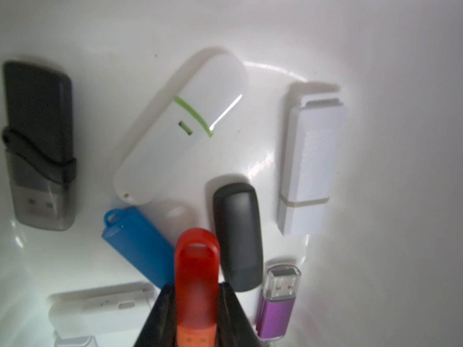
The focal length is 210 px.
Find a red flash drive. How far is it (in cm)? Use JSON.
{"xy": [196, 251], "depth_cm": 8.3}
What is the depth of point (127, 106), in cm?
7.4
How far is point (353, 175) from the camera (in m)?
0.094
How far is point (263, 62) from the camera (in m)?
0.070
